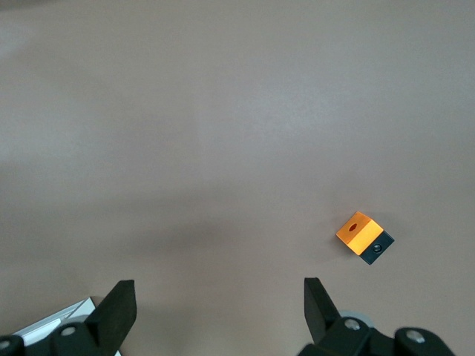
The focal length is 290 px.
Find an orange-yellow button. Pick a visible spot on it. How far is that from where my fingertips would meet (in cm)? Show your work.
Where the fingertips would meet: pixel (220, 283), depth ≈ 16.4 cm
Orange-yellow button: pixel (360, 230), depth ≈ 56.6 cm
Forward = object depth − fingertip depth = 56.6 − 16.4 = 40.2 cm
Right of the fingertips ≈ 25.0 cm
Down from the fingertips ≈ 4.1 cm
Distance = √(forward² + right² + down²) = √(40.2² + 25.0² + 4.1²) = 47.5 cm
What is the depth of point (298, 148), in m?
0.616
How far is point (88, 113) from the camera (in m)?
0.617
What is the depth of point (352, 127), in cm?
60.8
